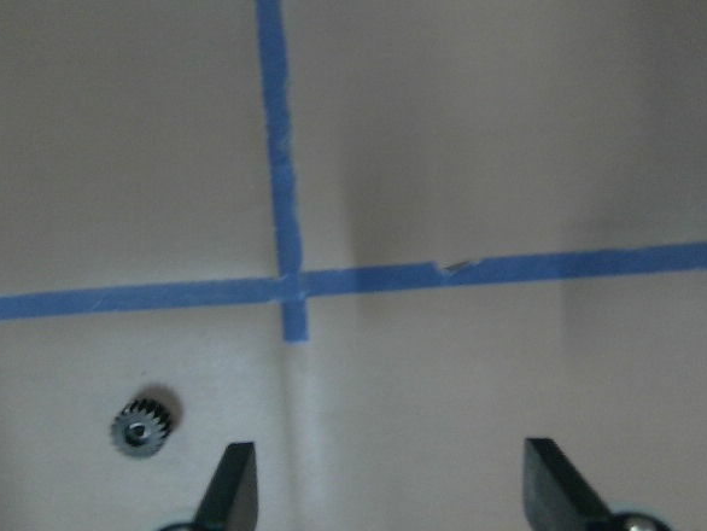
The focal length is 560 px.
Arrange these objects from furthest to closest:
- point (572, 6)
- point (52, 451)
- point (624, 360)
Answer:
point (52, 451), point (624, 360), point (572, 6)

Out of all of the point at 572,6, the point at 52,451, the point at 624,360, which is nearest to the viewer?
the point at 572,6

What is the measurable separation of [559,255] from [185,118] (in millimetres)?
146

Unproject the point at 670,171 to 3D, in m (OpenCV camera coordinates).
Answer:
(0.112, -0.033, 0.199)

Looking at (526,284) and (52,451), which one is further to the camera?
(52,451)

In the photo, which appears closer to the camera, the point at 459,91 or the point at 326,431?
the point at 459,91

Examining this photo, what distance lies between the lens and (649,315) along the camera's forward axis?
0.209 m

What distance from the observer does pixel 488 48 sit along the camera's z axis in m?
0.195

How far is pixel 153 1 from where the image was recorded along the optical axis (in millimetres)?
198

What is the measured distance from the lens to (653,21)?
191 millimetres

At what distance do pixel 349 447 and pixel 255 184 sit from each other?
11.0cm

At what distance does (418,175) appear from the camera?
204mm

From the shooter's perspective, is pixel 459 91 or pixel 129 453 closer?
pixel 459 91

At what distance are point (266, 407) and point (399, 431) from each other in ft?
0.177

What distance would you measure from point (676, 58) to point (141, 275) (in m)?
0.208

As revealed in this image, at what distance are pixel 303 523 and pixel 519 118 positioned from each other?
0.591ft

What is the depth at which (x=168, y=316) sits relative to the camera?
0.219 meters

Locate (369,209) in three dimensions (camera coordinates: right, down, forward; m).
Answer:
(0.006, -0.021, 0.207)

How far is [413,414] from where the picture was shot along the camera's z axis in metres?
0.221

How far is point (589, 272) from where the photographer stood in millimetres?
207

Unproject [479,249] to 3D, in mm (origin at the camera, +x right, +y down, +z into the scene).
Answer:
(47, -6, 208)

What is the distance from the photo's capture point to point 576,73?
0.640ft

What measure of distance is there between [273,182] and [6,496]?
179 mm
